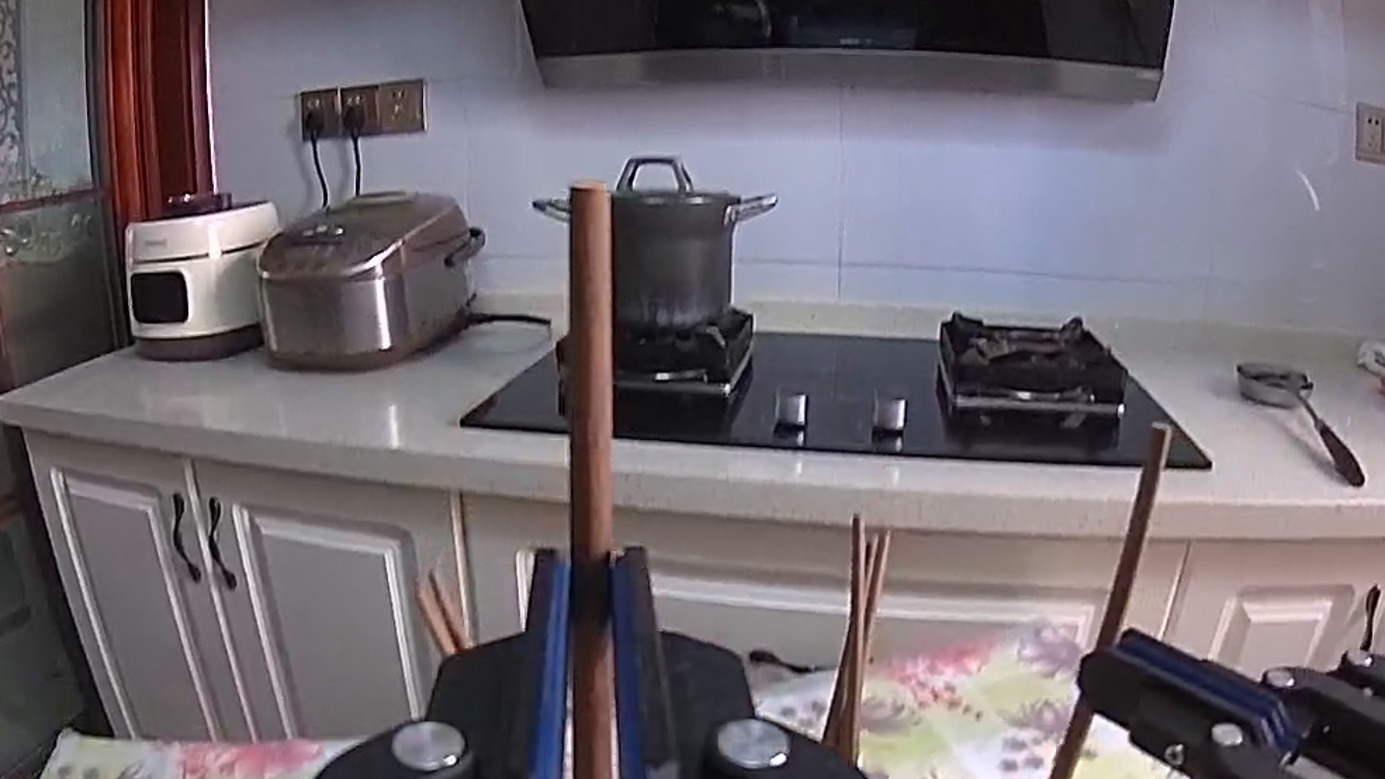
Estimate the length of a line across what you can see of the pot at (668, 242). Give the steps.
Physical size ~ 17.2 cm
Opposite edges: (645, 328), (698, 188)
Size in pixels = sqrt((698 - 645)**2 + (328 - 188)**2) = 150 px
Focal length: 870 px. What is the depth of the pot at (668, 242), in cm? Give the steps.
Distance = focal length * physical size / size in pixels = 870 * 17.2 / 150 = 99.8 cm
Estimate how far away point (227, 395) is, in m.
1.073
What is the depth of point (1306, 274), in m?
1.037
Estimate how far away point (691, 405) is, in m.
0.957
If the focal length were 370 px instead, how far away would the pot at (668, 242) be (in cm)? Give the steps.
Distance = focal length * physical size / size in pixels = 370 * 17.2 / 150 = 42.4 cm
